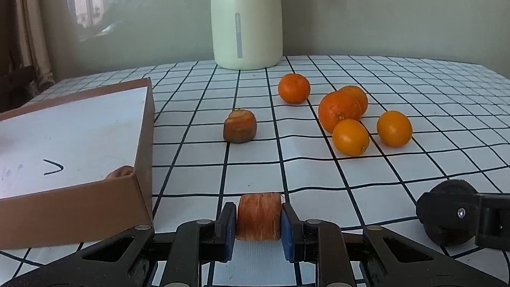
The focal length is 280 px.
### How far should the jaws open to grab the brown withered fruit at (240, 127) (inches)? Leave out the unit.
1.3

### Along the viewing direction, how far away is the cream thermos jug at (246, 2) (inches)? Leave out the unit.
16.8

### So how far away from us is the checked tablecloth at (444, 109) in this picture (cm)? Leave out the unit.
31.7

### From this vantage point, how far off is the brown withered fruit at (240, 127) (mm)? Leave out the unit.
255

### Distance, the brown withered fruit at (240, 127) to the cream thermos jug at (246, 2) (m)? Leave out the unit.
0.281

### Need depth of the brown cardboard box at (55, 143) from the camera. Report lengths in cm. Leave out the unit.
26.7

